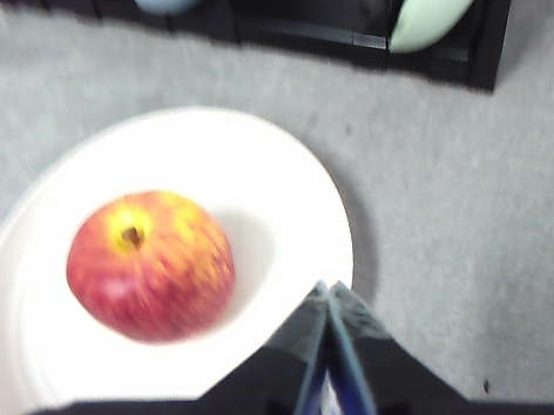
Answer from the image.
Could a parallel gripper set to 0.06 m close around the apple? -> No
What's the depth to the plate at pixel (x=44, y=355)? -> 0.278 m
